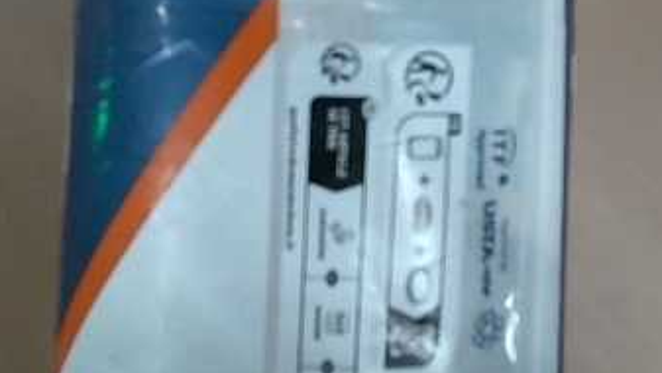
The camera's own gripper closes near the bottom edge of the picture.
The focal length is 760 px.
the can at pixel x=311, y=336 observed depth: 89 mm
